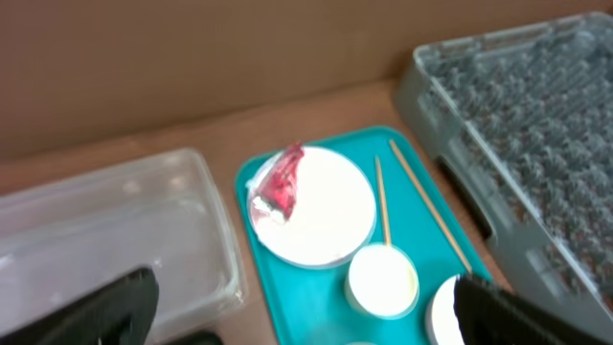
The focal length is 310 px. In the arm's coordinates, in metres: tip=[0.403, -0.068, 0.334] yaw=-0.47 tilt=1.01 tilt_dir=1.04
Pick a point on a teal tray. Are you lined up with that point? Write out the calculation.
Teal tray: at (316, 319)
Spot straight below the gripper: (276, 342)
Offset right in the picture ≈ 0.049 m
Offset up in the picture ≈ 0.026 m
Picture right, in the arm's axes = (cos(yaw), sin(yaw)) = (cos(-0.47), sin(-0.47)) = (0.892, -0.453)
Picture up, in the arm's axes = (-sin(yaw), cos(yaw)) = (0.453, 0.892)
Move = offset right · picture right + offset up · picture up = 0.049 · (0.892, -0.453) + 0.026 · (0.453, 0.892) = (0.055, 0.001) m
Target = tip + move = (0.403, -0.068) + (0.055, 0.001) = (0.458, -0.067) m
Distance to move = √(0.055² + 0.001²) = 0.055 m
Lined up (within 0.02 m)? 0.055 ≥ 0.02, so no
